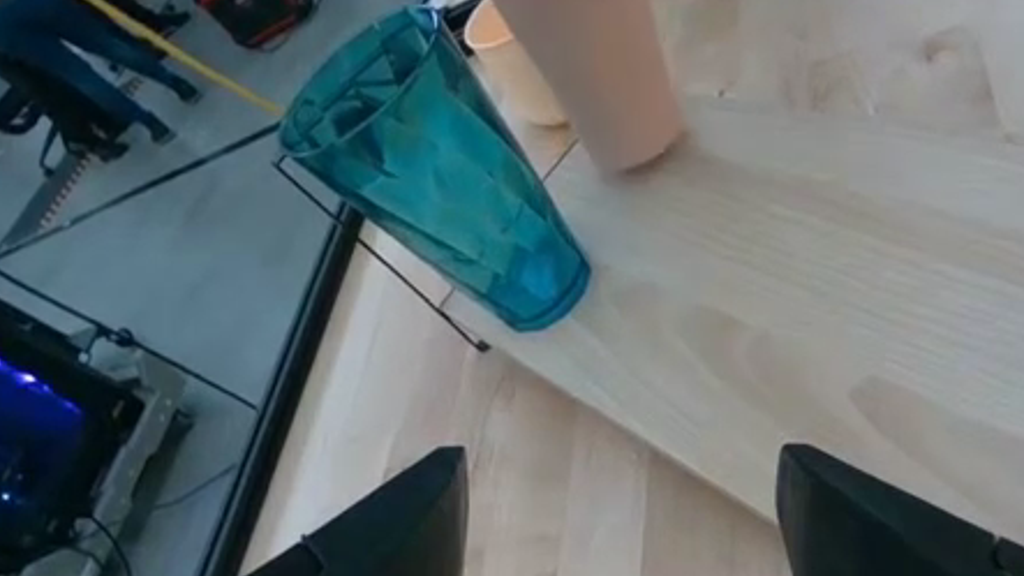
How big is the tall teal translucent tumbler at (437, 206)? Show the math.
Actual span ≈ 15.9 cm
Edge pixels: (341, 49), (511, 327)
Span in pixels = √((511 − 341)² + (327 − 49)²) = 326 px
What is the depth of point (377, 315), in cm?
57.7
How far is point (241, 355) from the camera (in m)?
2.298
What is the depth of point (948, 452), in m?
0.264
